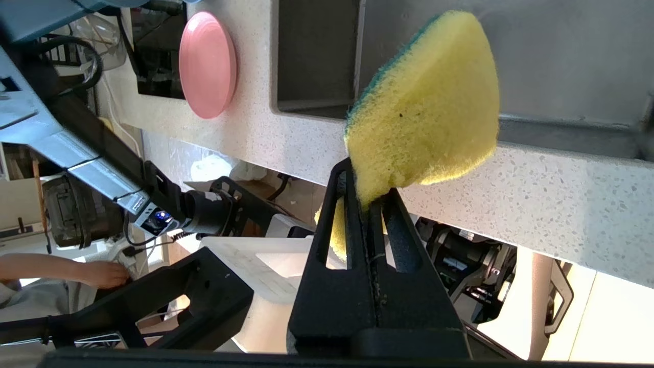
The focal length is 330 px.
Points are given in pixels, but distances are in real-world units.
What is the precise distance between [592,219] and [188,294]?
0.394m

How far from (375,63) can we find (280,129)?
0.256 meters

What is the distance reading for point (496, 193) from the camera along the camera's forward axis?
0.349m

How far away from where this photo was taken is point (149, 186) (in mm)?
535

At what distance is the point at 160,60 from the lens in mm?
942

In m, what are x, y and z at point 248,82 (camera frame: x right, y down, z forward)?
(-0.149, -0.189, 0.613)

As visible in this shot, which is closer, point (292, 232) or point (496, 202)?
point (496, 202)

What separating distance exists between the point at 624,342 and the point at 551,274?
1.306 ft

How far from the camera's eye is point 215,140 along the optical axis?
721 millimetres

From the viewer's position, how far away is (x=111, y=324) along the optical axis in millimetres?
301

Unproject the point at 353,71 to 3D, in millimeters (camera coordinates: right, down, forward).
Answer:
(55, -241, 709)

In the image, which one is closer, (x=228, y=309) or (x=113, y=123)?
(x=228, y=309)

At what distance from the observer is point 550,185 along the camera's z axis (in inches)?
12.39

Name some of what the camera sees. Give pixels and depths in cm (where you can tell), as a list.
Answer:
- yellow sponge [423, 117]
- salmon-pink plate [207, 63]: 65.4 cm

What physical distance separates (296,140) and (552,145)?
35.4 centimetres

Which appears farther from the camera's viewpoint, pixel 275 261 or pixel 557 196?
pixel 275 261

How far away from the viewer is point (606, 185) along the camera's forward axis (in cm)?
28.6

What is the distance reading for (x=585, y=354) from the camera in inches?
42.46
